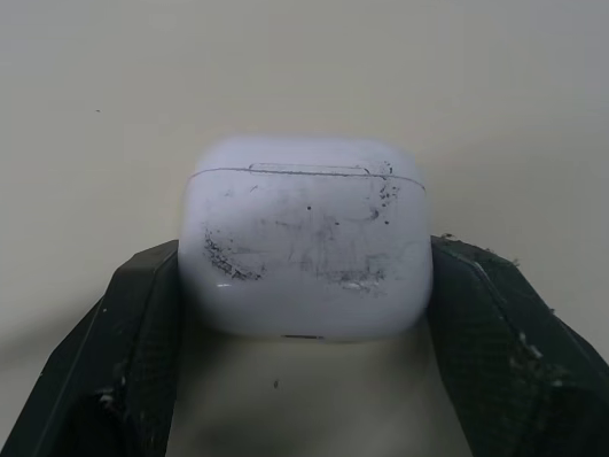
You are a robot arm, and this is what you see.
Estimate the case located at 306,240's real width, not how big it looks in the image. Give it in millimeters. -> 48 mm
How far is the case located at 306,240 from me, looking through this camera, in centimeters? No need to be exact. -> 8 cm
